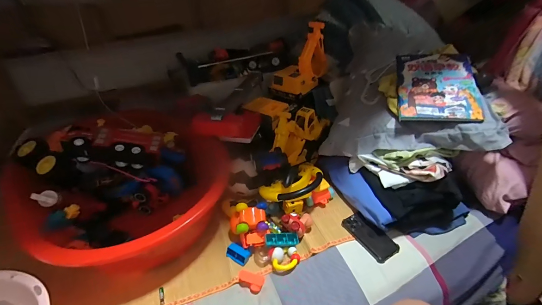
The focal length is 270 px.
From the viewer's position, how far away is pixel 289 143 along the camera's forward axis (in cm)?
96.5

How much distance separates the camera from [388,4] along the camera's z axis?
141.8 cm

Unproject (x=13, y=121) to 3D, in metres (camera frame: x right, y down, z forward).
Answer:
(-1.120, -0.136, 1.160)

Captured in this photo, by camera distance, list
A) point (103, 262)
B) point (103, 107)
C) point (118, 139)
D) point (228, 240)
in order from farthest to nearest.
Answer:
point (103, 107)
point (118, 139)
point (228, 240)
point (103, 262)

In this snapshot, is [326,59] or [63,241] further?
[326,59]

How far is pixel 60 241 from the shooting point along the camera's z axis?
712 millimetres

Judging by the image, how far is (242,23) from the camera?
1.566m

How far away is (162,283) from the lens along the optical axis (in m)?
0.677

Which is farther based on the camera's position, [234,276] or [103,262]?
[234,276]

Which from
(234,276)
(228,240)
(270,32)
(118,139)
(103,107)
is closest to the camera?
(234,276)

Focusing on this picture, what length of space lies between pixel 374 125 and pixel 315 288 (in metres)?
0.471

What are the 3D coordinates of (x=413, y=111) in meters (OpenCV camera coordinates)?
(0.378, -0.110, 0.706)

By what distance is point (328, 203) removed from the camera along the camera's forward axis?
2.757 ft

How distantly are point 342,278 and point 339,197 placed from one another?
27.1 cm

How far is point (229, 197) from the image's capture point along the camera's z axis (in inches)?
33.13

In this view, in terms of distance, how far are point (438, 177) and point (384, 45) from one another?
30.96 inches

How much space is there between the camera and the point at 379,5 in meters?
1.443

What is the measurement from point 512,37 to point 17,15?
1.869 m

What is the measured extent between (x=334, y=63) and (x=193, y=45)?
0.802 metres

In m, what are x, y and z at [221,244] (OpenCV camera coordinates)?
(-0.135, 0.253, 0.731)

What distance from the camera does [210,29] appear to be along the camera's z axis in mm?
1530

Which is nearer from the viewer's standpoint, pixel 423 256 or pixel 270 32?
pixel 423 256

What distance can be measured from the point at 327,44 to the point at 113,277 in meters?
1.294
